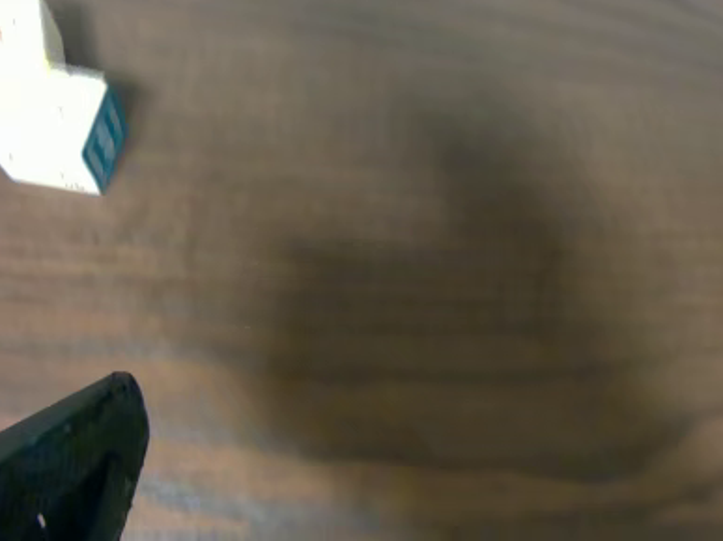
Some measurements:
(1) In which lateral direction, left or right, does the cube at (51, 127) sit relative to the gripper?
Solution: Relative to my fingers, the cube at (51, 127) is on my left.
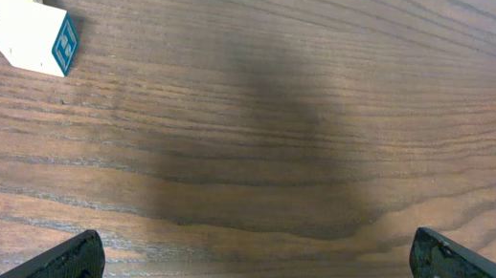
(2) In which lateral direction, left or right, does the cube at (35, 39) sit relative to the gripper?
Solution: Relative to my fingers, the cube at (35, 39) is on my left.
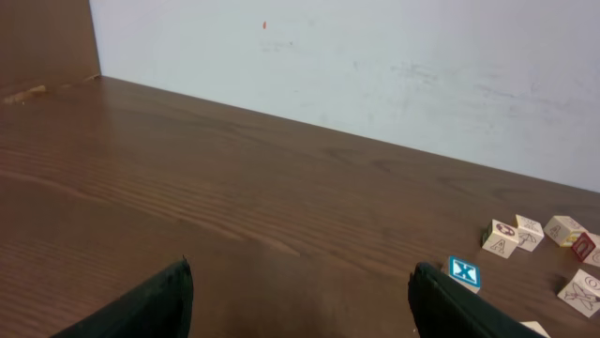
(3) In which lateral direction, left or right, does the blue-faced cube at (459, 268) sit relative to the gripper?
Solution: Relative to my fingers, the blue-faced cube at (459, 268) is on my right.
